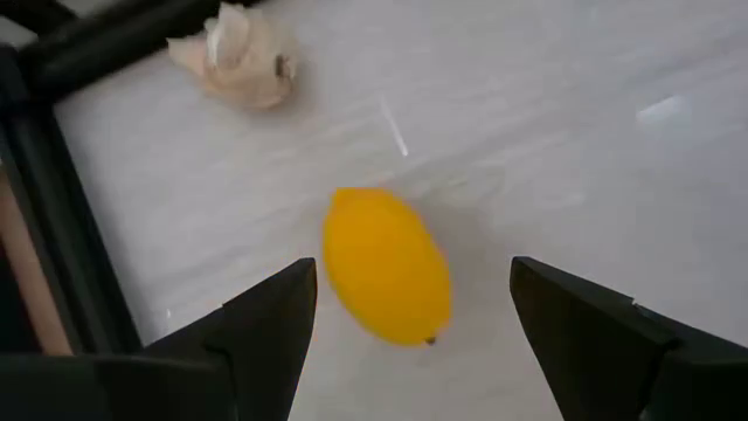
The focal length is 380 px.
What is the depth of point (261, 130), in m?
0.188
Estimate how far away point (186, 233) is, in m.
0.188
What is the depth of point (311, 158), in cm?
18.5
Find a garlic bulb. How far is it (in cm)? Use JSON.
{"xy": [240, 57], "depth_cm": 14.9}
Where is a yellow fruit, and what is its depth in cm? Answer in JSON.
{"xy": [386, 268], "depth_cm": 13.8}
